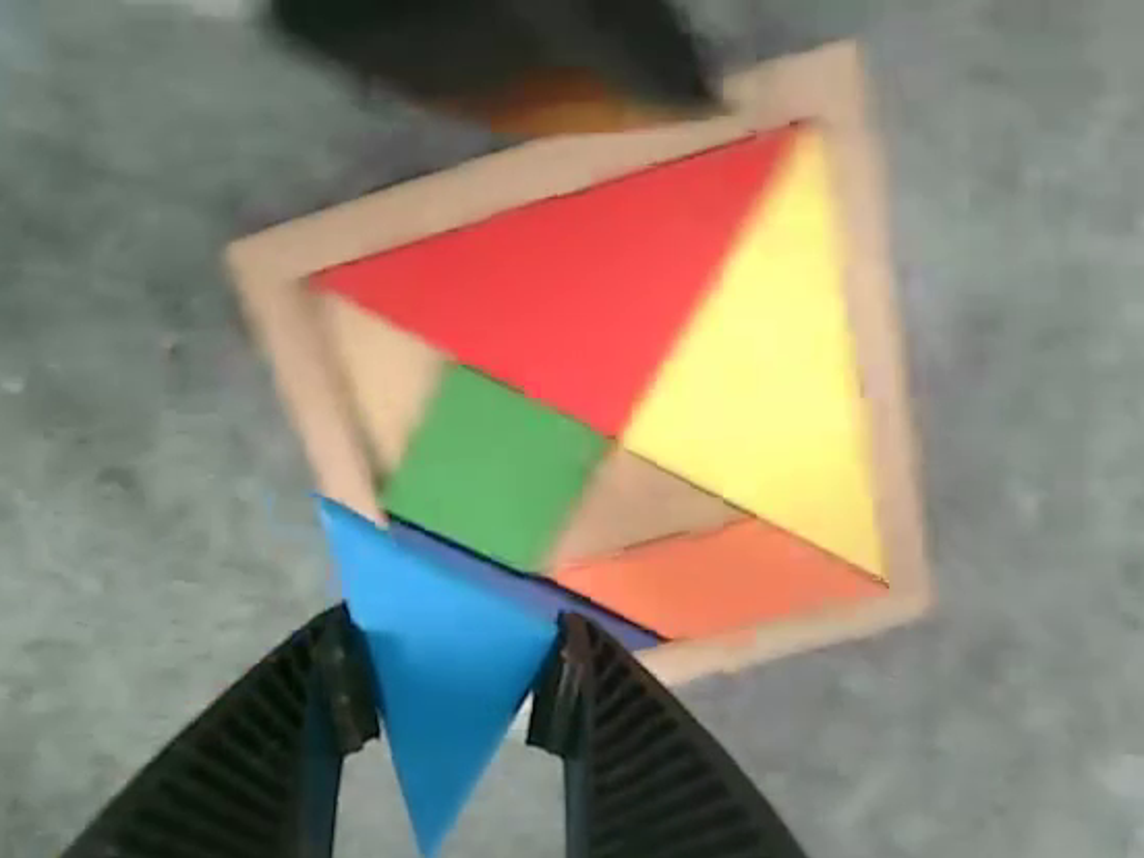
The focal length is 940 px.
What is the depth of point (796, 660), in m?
0.240
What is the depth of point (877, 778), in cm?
25.7
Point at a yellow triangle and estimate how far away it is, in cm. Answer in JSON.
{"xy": [771, 396], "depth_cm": 20.2}
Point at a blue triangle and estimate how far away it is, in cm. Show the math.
Position in the image: (440, 687)
Endpoints: (375, 678), (556, 624)
Size in pixels = sqrt((556 - 375)**2 + (678 - 624)**2) = 189 px
Real size ~ 2.4 cm
Distance = focal length * real size / size in pixels = 940 * 2.4 / 189 = 11.9 cm
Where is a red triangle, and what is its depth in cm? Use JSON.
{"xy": [575, 291], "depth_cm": 19.2}
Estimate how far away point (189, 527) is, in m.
0.212
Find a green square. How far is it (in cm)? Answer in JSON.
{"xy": [492, 467], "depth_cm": 20.4}
